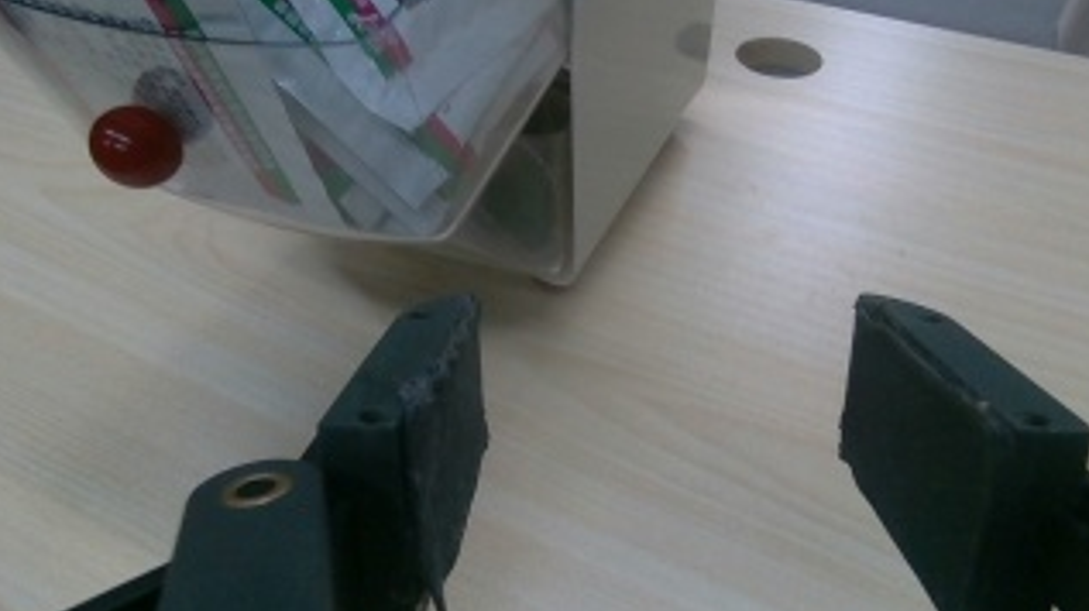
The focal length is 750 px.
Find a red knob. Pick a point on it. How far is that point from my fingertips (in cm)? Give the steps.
Where the fingertips would meet: at (655, 338), depth ≈ 11.2 cm
Red knob: at (135, 142), depth ≈ 15.1 cm
Forward = object depth - fingertip depth = 15.1 - 11.2 = 3.9 cm
Right of the fingertips ≈ -10.3 cm
Down from the fingertips ≈ -3.8 cm
Total distance = √(forward² + right² + down²) = √(3.9² + (-10.3)² + (-3.8)²) = 11.7 cm
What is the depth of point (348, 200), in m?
0.167
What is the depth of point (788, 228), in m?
0.320
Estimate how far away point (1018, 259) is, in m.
0.308
